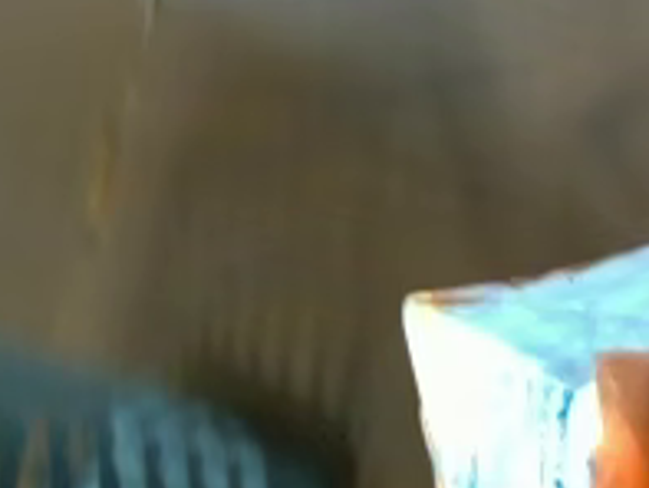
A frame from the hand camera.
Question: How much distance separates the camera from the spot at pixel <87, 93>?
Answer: About 89.2 cm

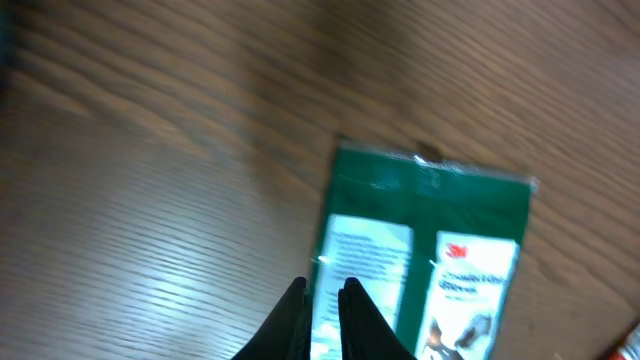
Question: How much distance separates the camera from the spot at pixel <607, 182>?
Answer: About 23.9 cm

